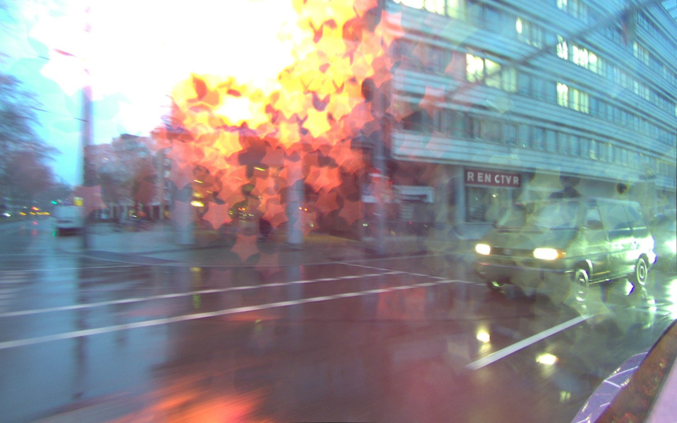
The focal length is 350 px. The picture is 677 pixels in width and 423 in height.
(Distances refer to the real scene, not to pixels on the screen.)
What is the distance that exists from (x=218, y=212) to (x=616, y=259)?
69.2 feet

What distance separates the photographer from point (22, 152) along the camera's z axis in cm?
4626

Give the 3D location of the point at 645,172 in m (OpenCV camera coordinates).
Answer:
(24.06, -2.60, 27.08)

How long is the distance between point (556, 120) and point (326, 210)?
55.3ft

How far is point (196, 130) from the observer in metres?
15.4

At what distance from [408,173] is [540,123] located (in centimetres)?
996

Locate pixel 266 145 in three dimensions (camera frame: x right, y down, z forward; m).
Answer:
(-3.36, -2.94, 17.32)

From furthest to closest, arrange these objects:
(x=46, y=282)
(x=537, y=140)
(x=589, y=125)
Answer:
(x=589, y=125)
(x=537, y=140)
(x=46, y=282)

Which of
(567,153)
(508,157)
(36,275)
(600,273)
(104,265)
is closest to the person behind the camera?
(600,273)

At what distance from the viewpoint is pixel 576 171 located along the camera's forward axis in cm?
2504

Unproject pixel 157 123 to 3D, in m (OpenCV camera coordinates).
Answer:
(-7.83, -3.58, 15.50)

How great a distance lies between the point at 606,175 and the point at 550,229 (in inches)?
1074

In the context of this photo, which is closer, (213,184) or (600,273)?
(600,273)

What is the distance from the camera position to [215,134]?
623 inches

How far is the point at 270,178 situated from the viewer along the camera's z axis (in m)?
25.1

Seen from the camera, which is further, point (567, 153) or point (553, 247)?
point (567, 153)

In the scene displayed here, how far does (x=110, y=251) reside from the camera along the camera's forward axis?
14.5 metres

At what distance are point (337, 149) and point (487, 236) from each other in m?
12.2

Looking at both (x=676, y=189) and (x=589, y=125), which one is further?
(x=676, y=189)

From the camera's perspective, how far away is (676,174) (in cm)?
3691

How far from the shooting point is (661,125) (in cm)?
3451

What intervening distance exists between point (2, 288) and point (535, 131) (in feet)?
95.8

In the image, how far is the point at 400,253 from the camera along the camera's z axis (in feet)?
48.2
